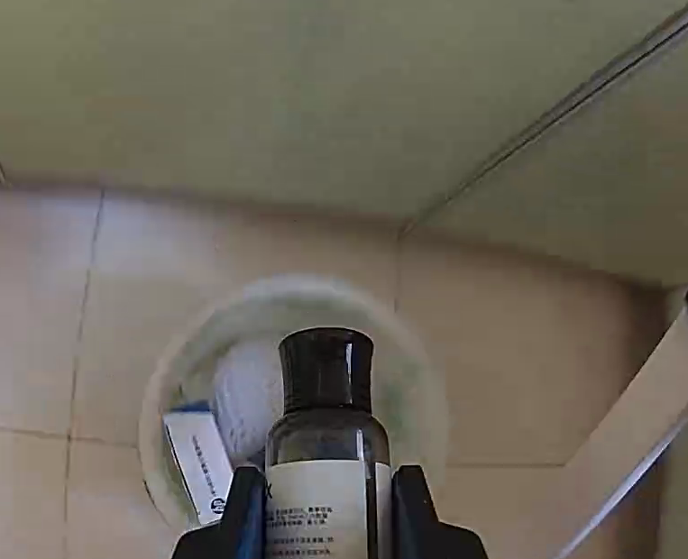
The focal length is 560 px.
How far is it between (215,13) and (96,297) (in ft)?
0.78

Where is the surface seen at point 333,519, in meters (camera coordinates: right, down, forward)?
(-0.002, 0.045, 0.098)

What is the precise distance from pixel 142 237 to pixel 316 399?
1.147 ft

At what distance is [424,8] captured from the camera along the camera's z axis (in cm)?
26.5

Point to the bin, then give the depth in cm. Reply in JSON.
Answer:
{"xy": [425, 386], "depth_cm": 31.8}

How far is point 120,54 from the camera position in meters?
0.30

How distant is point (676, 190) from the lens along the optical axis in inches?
15.30

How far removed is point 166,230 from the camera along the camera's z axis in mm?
429

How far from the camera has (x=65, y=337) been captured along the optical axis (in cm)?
38.6

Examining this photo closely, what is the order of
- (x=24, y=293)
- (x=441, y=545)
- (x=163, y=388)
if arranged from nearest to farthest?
1. (x=441, y=545)
2. (x=163, y=388)
3. (x=24, y=293)

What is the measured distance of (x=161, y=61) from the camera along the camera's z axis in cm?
31.0

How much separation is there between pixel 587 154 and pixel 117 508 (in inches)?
17.05

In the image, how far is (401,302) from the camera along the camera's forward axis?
1.516 ft

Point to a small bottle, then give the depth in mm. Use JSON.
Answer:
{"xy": [327, 532], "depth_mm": 97}

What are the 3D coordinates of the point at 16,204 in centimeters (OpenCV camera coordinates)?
(-26.7, -6.9, 39.9)

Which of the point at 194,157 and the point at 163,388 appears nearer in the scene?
the point at 163,388

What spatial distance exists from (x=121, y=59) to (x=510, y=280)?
371 mm

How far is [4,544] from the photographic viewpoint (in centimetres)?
32.7

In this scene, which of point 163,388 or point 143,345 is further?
point 143,345
